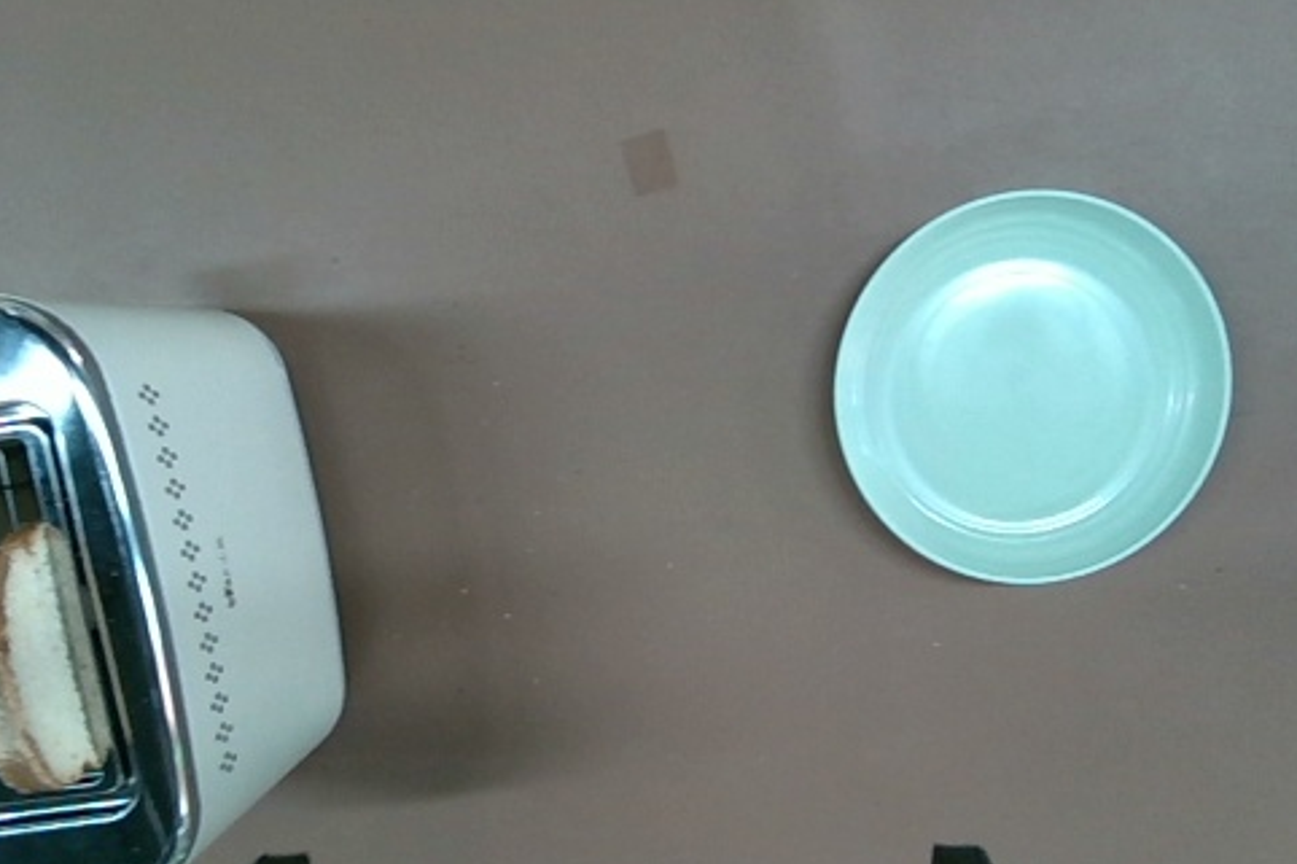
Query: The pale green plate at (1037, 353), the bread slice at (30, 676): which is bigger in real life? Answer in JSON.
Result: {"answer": "pale green plate"}
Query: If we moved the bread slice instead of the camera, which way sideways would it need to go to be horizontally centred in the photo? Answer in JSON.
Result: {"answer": "right"}
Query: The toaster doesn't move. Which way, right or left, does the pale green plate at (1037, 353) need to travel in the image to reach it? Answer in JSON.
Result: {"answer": "left"}
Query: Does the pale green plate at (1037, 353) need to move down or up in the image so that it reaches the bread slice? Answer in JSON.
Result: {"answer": "down"}
